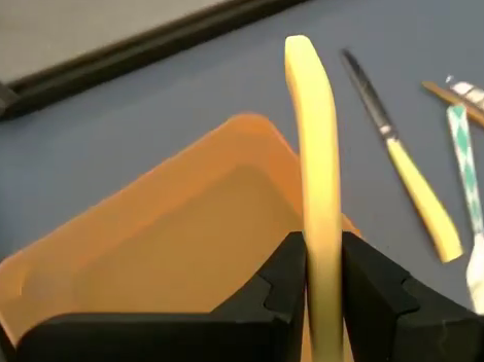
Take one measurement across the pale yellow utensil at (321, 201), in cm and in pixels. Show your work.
Actual size ~ 1.1 cm
Opposite edges: (303, 203), (340, 200)
Size in pixels = sqrt((340 - 303)**2 + (203 - 200)**2) = 37 px
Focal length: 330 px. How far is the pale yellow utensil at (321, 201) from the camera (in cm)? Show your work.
Depth = focal length * actual size / size in pixels = 330 * 1.1 / 37 = 9.8 cm
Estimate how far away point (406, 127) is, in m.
0.30
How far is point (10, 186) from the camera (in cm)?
25.4
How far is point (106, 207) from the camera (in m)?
0.25
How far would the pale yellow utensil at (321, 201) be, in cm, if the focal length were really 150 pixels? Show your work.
Depth = focal length * actual size / size in pixels = 150 * 1.1 / 37 = 4.5 cm
